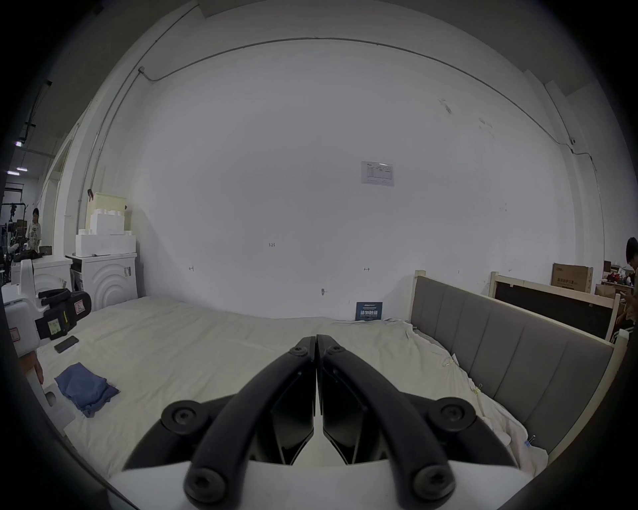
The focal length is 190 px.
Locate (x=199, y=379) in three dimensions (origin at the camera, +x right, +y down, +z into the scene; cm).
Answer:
(-40.5, 41.8, 46.3)

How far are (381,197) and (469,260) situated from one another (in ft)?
2.830

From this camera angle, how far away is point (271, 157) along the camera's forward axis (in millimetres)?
1156

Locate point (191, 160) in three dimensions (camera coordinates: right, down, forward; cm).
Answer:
(-102.7, -76.2, 116.6)

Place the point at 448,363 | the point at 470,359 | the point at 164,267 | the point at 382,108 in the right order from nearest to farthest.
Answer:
the point at 470,359
the point at 448,363
the point at 382,108
the point at 164,267

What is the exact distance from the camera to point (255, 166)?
1.161 meters

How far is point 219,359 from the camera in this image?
60.4 cm

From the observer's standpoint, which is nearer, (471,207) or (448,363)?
(448,363)

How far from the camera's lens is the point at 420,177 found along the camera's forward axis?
1.142 meters

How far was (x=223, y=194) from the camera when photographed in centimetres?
117.4

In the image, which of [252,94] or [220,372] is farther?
[252,94]

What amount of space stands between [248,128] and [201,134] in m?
0.441

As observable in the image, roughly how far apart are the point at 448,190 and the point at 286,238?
4.018 ft

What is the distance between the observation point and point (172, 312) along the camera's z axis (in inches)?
36.60

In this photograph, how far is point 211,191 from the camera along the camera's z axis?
117.5 cm

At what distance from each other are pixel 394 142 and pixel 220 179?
1.281 m

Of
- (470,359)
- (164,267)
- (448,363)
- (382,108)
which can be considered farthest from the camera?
(164,267)

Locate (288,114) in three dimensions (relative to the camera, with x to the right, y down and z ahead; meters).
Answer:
(-0.229, -1.045, 1.137)

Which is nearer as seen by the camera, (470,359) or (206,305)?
(470,359)

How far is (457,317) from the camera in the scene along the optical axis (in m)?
0.616

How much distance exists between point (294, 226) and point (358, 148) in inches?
27.43

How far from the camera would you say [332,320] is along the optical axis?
112.6 cm

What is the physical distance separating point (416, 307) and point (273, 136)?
4.868 feet
